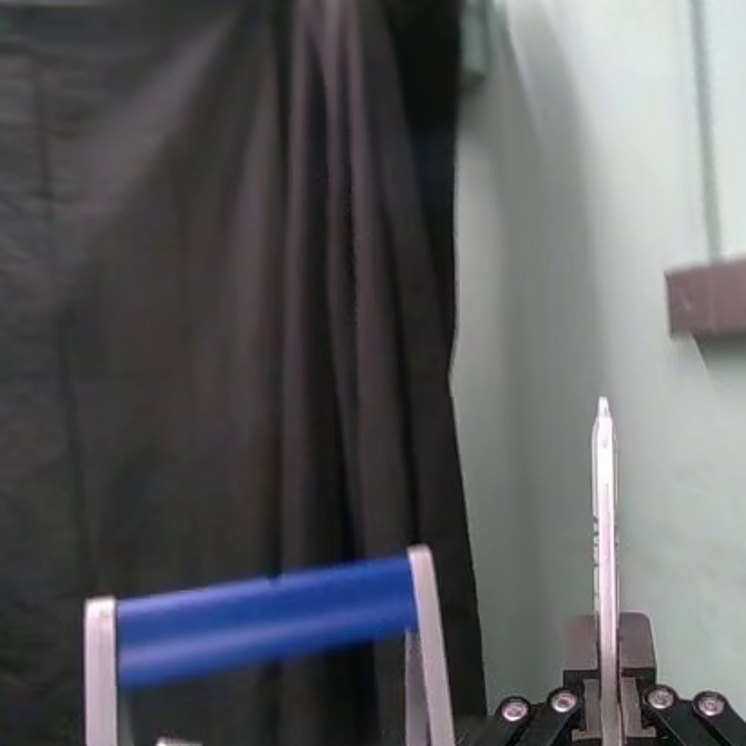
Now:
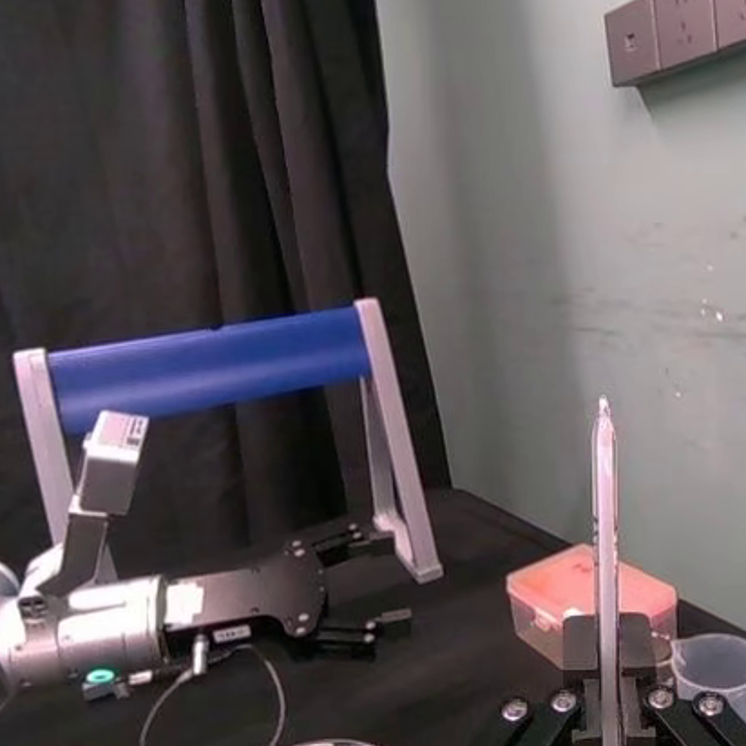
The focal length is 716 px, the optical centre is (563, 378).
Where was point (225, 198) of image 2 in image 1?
[298, 399]
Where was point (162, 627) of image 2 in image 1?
out of view
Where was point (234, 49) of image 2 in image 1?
[324, 267]
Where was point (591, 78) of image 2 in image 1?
[650, 317]
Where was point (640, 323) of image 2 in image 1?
[686, 558]
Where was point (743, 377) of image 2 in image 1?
out of view
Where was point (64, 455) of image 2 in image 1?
[114, 711]
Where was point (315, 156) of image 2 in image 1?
[386, 375]
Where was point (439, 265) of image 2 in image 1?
[491, 457]
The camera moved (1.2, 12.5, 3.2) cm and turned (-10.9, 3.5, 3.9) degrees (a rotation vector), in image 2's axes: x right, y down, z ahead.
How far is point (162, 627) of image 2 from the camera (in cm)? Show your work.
In image 1: out of view, so can't triangulate
Depth ≈ 43.1 cm
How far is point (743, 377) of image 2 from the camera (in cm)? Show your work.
In image 1: out of view, so can't triangulate
Depth ≈ 85.8 cm
